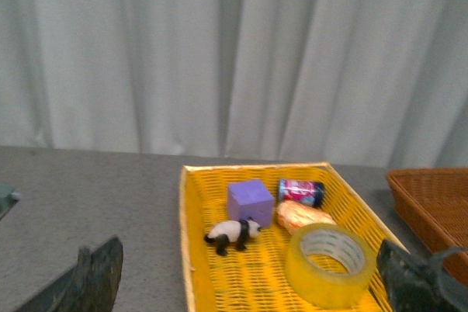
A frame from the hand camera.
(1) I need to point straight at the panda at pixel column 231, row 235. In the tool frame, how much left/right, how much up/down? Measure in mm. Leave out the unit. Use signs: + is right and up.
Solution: (+8, -222)
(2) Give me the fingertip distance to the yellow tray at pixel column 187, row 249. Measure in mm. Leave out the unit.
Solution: 286
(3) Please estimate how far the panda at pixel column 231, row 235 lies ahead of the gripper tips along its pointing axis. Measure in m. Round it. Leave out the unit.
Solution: 0.27
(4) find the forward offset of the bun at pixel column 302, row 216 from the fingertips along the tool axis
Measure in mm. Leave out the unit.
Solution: 305
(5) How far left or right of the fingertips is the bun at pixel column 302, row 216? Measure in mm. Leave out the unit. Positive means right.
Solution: +117
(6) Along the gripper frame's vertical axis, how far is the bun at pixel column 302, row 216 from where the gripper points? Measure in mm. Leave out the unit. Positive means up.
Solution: -211
